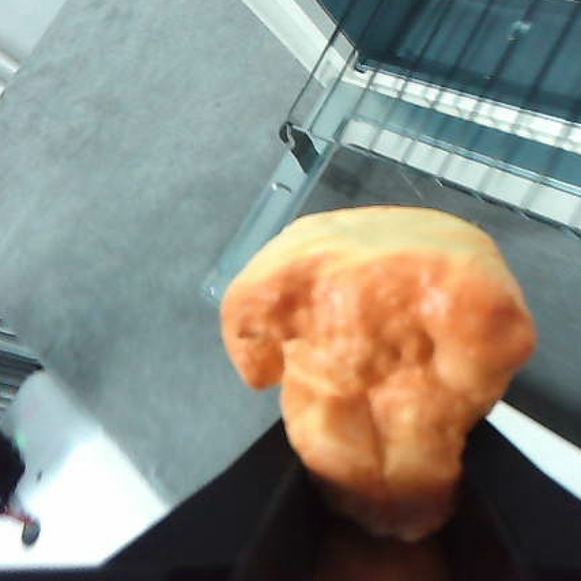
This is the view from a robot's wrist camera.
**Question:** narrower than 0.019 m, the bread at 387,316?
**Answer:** No

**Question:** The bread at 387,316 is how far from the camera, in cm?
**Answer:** About 8.1 cm.

